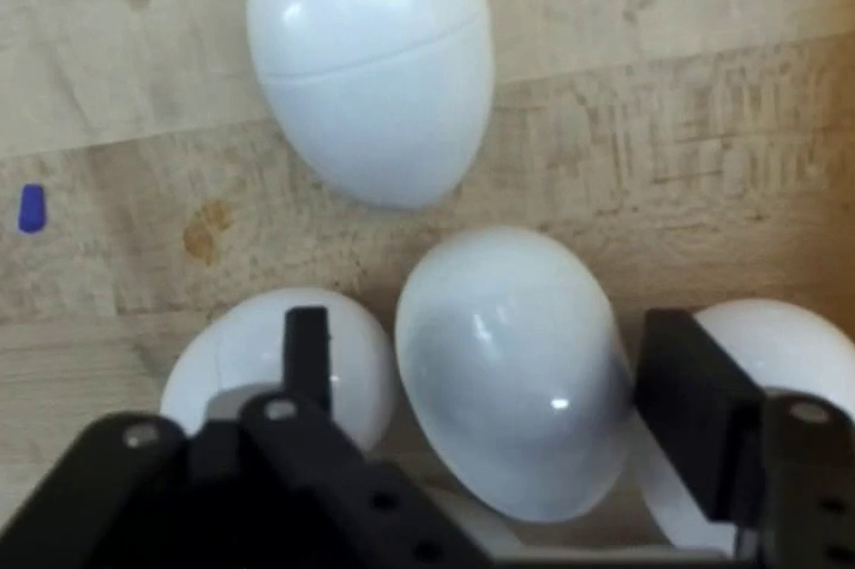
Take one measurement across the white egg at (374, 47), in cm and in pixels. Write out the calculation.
True size ≈ 4.4 cm
Edge pixels: (253, 61), (490, 34)
Size in pixels = √((490 - 253)² + (61 - 34)²) = 239 px
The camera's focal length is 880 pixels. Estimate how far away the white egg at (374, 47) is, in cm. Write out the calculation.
Distance = focal length × true size / size in pixels = 880 × 4.4 / 239 = 16.2 cm
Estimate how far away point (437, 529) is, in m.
0.091
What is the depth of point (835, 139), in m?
0.178
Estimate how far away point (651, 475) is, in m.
0.174
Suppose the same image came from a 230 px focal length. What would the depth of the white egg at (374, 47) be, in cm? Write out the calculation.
Distance = focal length × true size / size in pixels = 230 × 4.4 / 239 = 4.2 cm
